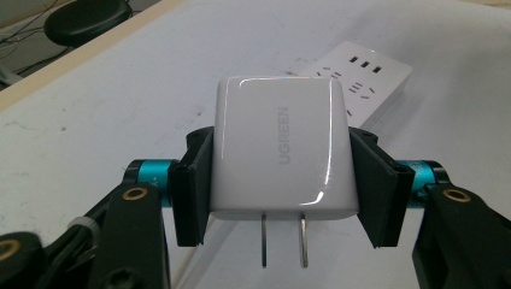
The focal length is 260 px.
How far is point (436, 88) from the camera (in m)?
0.30
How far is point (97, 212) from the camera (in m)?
0.07
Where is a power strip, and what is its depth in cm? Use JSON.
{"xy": [371, 75], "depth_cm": 27.3}
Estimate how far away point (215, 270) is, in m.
0.19
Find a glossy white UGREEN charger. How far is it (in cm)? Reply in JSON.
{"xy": [285, 176], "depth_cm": 8.8}
